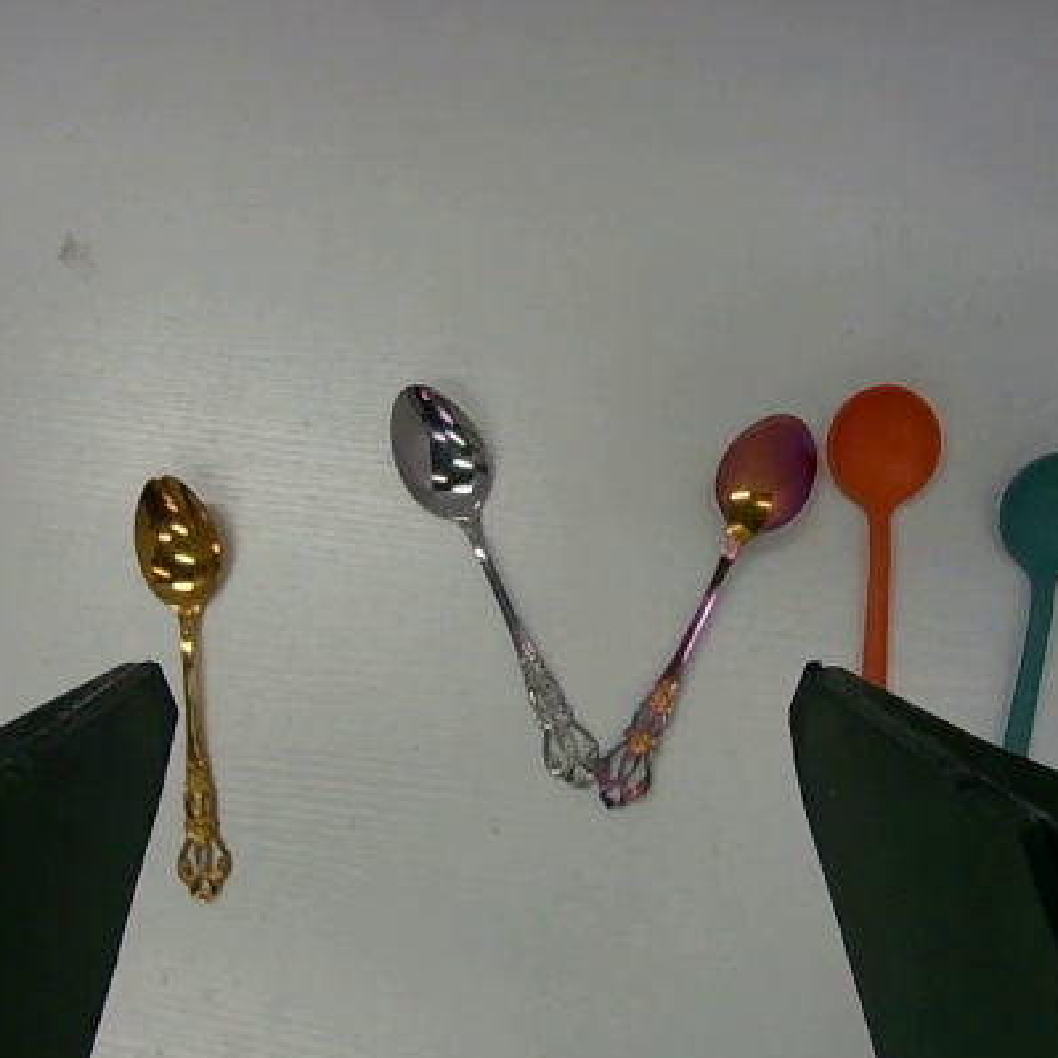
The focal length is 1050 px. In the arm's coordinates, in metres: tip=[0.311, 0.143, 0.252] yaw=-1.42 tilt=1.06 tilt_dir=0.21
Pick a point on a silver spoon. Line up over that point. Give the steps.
Silver spoon: pixel (444, 473)
Spot straight below the gripper: (559, 728)
Error right in the picture ≈ -0.040 m
Error up in the picture ≈ 0.096 m
Picture right, in the arm's axes = (cos(yaw), sin(yaw)) = (cos(-1.42), sin(-1.42)) = (0.150, -0.989)
Picture up, in the arm's axes = (-sin(yaw), cos(yaw)) = (0.989, 0.150)
Move = error right × picture right + error up × picture up = -0.040 × (0.150, -0.989) + 0.096 × (0.989, 0.150) = (0.089, 0.054) m
New position = tip + move = (0.311, 0.143) + (0.089, 0.054) = (0.400, 0.197) m
Length of the move = √(0.089² + 0.054²) = 0.104 m
Lined up before moving (within 0.02 m)? 0.104 ≥ 0.02, so no
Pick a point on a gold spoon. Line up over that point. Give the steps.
Gold spoon: pixel (178, 547)
Spot straight below the gripper: (559, 728)
Error right in the picture ≈ -0.143 m
Error up in the picture ≈ 0.069 m
Picture right, in the arm's axes = (cos(yaw), sin(yaw)) = (cos(-1.42), sin(-1.42)) = (0.150, -0.989)
Picture up, in the arm's axes = (-sin(yaw), cos(yaw)) = (0.989, 0.150)
Move = error right × picture right + error up × picture up = -0.143 × (0.150, -0.989) + 0.069 × (0.989, 0.150) = (0.047, 0.152) m
New position = tip + move = (0.311, 0.143) + (0.047, 0.152) = (0.358, 0.295) m
Length of the move = √(0.047² + 0.152²) = 0.159 m
Lined up before moving (within 0.02 m)? 0.159 ≥ 0.02, so no
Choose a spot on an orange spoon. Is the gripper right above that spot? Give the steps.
Orange spoon: pixel (886, 433)
Spot straight below the gripper: (559, 728)
Error right in the picture ≈ 0.123 m
Error up in the picture ≈ 0.105 m
Picture right, in the arm's axes = (cos(yaw), sin(yaw)) = (cos(-1.42), sin(-1.42)) = (0.150, -0.989)
Picture up, in the arm's axes = (-sin(yaw), cos(yaw)) = (0.989, 0.150)
Move = error right × picture right + error up × picture up = 0.123 × (0.150, -0.989) + 0.105 × (0.989, 0.150) = (0.122, -0.106) m
New position = tip + move = (0.311, 0.143) + (0.122, -0.106) = (0.433, 0.037) m
Length of the move = √(0.122² + (-0.106)²) = 0.162 m
Lined up (within 0.02 m)? 0.162 ≥ 0.02, so no
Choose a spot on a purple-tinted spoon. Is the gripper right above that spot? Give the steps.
Purple-tinted spoon: pixel (767, 468)
Spot straight below the gripper: (559, 728)
Error right in the picture ≈ 0.080 m
Error up in the picture ≈ 0.093 m
Picture right, in the arm's axes = (cos(yaw), sin(yaw)) = (cos(-1.42), sin(-1.42)) = (0.150, -0.989)
Picture up, in the arm's axes = (-sin(yaw), cos(yaw)) = (0.989, 0.150)
Move = error right × picture right + error up × picture up = 0.080 × (0.150, -0.989) + 0.093 × (0.989, 0.150) = (0.104, -0.065) m
New position = tip + move = (0.311, 0.143) + (0.104, -0.065) = (0.415, 0.078) m
Length of the move = √(0.104² + (-0.065)²) = 0.123 m
Lined up (within 0.02 m)? 0.123 ≥ 0.02, so no
